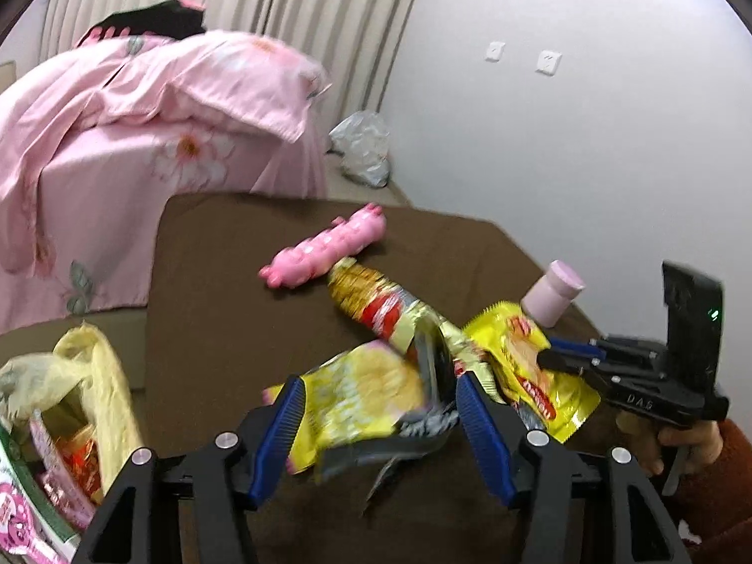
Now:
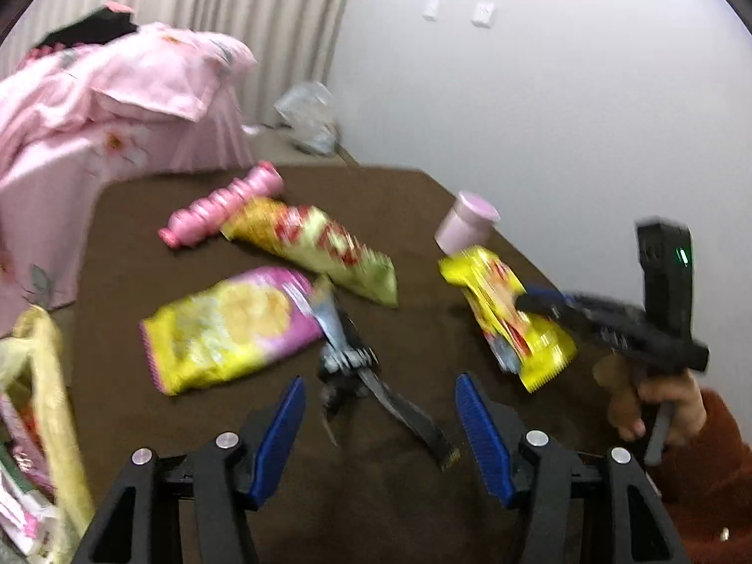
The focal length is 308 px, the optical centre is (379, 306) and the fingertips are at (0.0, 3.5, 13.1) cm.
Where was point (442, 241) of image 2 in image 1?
[530, 309]
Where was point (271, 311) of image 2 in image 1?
[406, 382]
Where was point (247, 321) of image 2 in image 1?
[383, 392]
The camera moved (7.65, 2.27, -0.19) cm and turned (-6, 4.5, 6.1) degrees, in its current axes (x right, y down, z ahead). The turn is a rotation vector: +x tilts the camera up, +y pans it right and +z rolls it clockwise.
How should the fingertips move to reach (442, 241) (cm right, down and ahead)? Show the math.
Same point in image 1: (530, 309)
Lens distortion: too large to triangulate
Depth by eye ≈ 34.9 cm
Right of the camera ≈ 7.4 cm
Down from the camera ≈ -7.5 cm
From the fingertips = (right, down, depth) − fingertips = (7.4, -7.5, 34.9) − (0.0, 3.5, 13.1) = (7.4, -11.0, 21.8) cm
Is that point where the fingertips would close? no
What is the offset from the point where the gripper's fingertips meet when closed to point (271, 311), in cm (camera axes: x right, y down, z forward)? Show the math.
Same point in image 1: (406, 382)
Lens distortion: small
With the camera's turn undone = (406, 382) rotated by (6, -4.5, -6.1) degrees = (388, 346)
Disparity in x = 388 − 271 = 117 px
Pixels from centre = 388 − 379 = 9 px
Depth = (focal length × move right − pixels from centre × move ahead) ÷ disparity = (308 × 7.65 − 9 × (-0.19)) ÷ 117 = (2356.2 − (-1.71)) ÷ 117 = 2357.91 ÷ 117 = 20.2 cm
Right of the camera ≈ -7.4 cm
Down from the camera ≈ 0.4 cm
From the fingertips = (right, down, depth) − fingertips = (-7.4, 0.4, 20.2) − (0.0, 3.5, 13.1) = (-7.4, -3.1, 7.1) cm
Is that point where the fingertips would close? no
